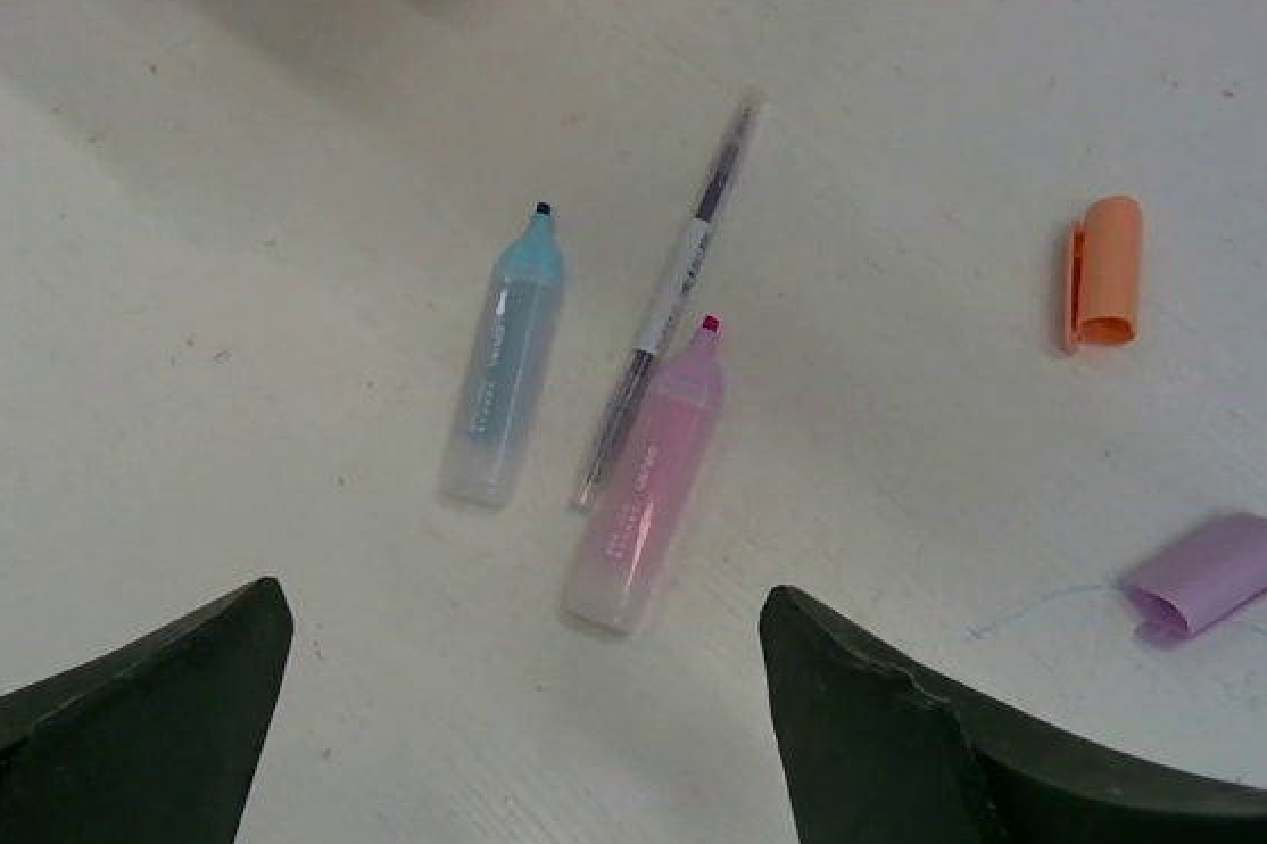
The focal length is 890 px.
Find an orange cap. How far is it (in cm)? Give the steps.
Location: (1102, 255)
Edge pixels: (1099, 341), (1108, 198)
Apparent span = √((1108 - 1099)² + (341 - 198)²) = 143 px
True span ≈ 4.2 cm
Distance from the camera = focal length · true span / apparent span = 890 · 4.2 / 143 = 26.1 cm
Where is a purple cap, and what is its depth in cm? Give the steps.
Location: (1220, 567)
Edge pixels: (1190, 535), (1236, 608)
Apparent span = √((1236 - 1190)² + (608 - 535)²) = 86 px
True span ≈ 2.4 cm
Distance from the camera = focal length · true span / apparent span = 890 · 2.4 / 86 = 24.8 cm
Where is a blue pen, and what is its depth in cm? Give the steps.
Location: (485, 442)
Edge pixels: (473, 502), (547, 206)
Apparent span = √((547 - 473)² + (502 - 206)²) = 305 px
True span ≈ 10.3 cm
Distance from the camera = focal length · true span / apparent span = 890 · 10.3 / 305 = 30.1 cm
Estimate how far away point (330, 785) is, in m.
0.283
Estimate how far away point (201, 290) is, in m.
0.324
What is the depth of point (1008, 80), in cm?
29.2
